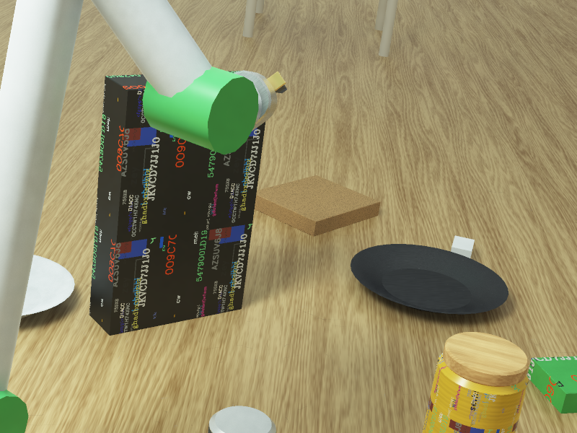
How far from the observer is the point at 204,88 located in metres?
0.747

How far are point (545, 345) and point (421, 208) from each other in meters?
0.456

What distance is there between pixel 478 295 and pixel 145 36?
2.533 ft

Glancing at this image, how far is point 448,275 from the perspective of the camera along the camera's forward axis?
1435mm

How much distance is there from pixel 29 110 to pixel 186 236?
17.34 inches

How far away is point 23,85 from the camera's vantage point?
0.741m

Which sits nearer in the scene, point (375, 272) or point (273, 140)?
point (375, 272)

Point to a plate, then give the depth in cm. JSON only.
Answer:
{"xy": [429, 278], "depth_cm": 141.6}

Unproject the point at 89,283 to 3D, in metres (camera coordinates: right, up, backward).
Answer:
(-0.252, -0.084, -1.274)

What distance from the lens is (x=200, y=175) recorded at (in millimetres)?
1147

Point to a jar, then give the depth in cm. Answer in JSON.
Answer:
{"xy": [477, 385], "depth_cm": 90.2}

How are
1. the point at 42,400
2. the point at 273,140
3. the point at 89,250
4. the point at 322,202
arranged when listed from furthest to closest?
the point at 273,140
the point at 322,202
the point at 89,250
the point at 42,400

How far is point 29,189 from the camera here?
30.06 inches

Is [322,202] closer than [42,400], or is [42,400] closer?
[42,400]

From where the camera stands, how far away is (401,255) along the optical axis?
1457 mm

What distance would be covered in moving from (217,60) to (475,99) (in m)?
0.640

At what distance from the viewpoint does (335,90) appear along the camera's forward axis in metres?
2.357

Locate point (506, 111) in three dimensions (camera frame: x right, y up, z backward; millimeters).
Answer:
(517, 248, -2388)

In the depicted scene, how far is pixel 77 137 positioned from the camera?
179.7cm
